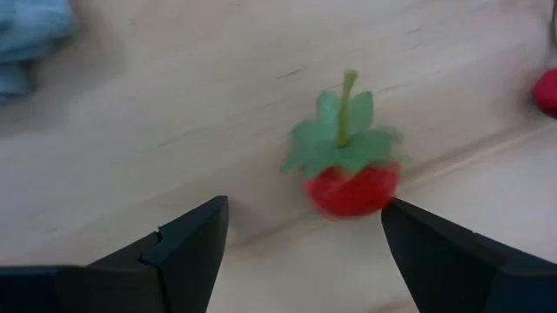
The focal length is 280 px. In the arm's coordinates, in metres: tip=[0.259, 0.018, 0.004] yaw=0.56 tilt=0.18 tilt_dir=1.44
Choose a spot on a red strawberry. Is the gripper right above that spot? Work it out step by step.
Red strawberry: at (352, 196)
Spot straight below the gripper: (304, 204)
Gap right in the image ≈ 0.011 m
Gap up in the image ≈ 0.012 m
Image right, in the arm's axes = (cos(yaw), sin(yaw)) = (cos(0.56), sin(0.56)) = (0.847, 0.531)
Image up, in the arm's axes = (-sin(yaw), cos(yaw)) = (-0.531, 0.847)
Move = gap right · image right + gap up · image up = 0.011 · (0.847, 0.531) + 0.012 · (-0.531, 0.847) = (0.003, 0.016) m
Goal = tip + move = (0.259, 0.018) + (0.003, 0.016) = (0.262, 0.034) m
Distance to move = √(0.003² + 0.016²) = 0.016 m
Lined up (within 0.02 m)? 0.016 < 0.02, so yes
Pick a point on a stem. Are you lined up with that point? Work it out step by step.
Stem: at (351, 74)
Spot straight below the gripper: (304, 204)
Gap right in the image ≈ 0.016 m
Gap up in the image ≈ 0.050 m
Image right, in the arm's axes = (cos(yaw), sin(yaw)) = (cos(0.56), sin(0.56)) = (0.847, 0.531)
Image up, in the arm's axes = (-sin(yaw), cos(yaw)) = (-0.531, 0.847)
Move = gap right · image right + gap up · image up = 0.016 · (0.847, 0.531) + 0.050 · (-0.531, 0.847) = (-0.013, 0.051) m
Goal = tip + move = (0.259, 0.018) + (-0.013, 0.051) = (0.246, 0.069) m
Distance to move = √((-0.013)² + 0.051²) = 0.053 m
Lined up (within 0.02 m)? 0.053 ≥ 0.02, so no
